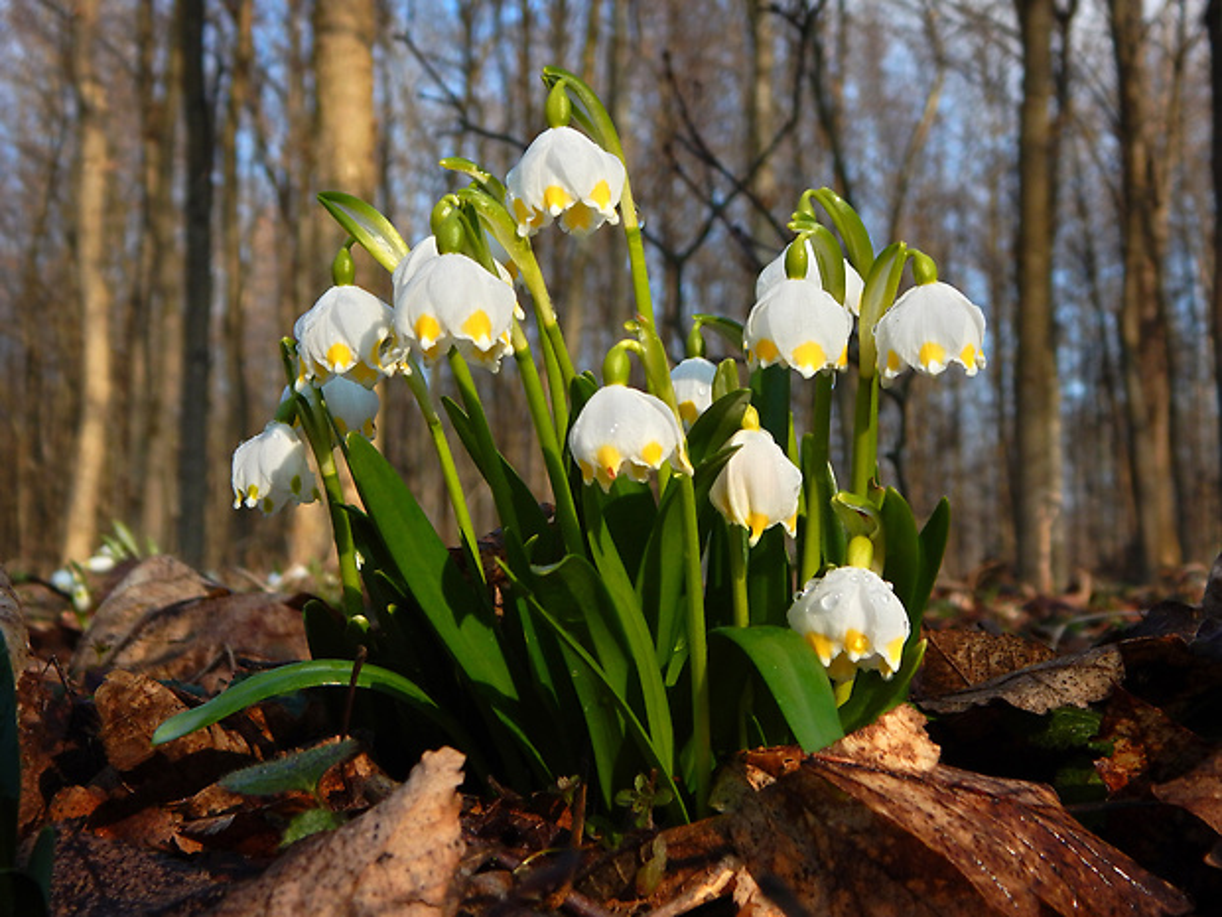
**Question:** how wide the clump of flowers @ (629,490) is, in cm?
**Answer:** around 14.6 centimetres

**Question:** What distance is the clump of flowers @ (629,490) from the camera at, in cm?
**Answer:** around 36.4 centimetres

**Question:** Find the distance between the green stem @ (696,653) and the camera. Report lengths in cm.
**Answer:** around 33.4 centimetres

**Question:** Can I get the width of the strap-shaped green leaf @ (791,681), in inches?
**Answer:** around 0.4 inches

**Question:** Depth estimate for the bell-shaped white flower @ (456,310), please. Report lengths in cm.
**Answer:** around 32.3 centimetres

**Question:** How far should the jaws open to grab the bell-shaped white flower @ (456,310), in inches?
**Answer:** around 0.9 inches

